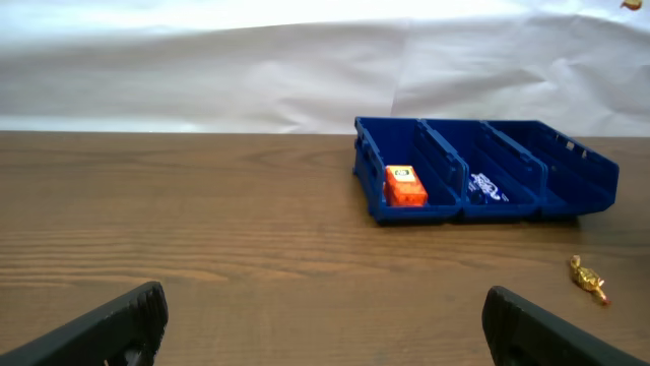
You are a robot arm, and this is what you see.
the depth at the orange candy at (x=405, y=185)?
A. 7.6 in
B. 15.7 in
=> B. 15.7 in
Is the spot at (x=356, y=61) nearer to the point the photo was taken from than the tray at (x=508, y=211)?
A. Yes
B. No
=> B. No
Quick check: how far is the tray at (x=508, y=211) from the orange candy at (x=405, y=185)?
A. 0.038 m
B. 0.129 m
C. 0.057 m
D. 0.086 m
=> B. 0.129 m
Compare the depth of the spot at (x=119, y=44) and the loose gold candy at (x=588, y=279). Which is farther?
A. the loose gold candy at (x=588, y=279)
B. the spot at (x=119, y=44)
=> B. the spot at (x=119, y=44)
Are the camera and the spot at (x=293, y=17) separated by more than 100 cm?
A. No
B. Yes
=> A. No
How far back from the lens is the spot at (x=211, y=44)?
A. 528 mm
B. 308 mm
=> A. 528 mm
